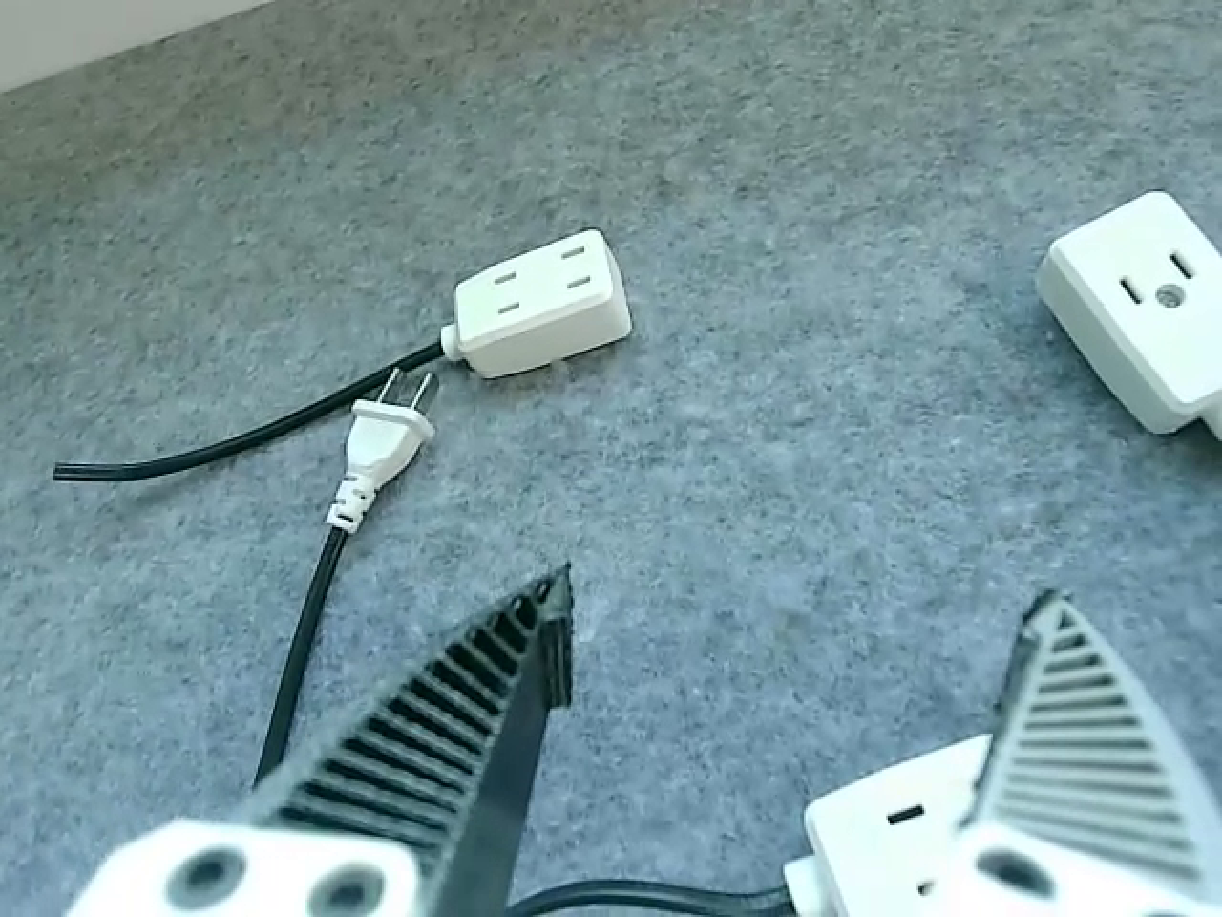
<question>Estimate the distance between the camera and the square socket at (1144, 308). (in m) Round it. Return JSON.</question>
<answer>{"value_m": 0.19}</answer>
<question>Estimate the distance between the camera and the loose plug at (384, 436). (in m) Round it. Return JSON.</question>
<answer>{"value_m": 0.24}</answer>
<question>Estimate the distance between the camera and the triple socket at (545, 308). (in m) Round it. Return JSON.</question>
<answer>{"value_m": 0.24}</answer>
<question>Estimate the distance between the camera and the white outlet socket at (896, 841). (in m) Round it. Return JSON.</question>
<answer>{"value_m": 0.15}</answer>
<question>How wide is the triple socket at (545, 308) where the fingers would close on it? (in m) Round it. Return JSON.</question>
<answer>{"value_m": 0.03}</answer>
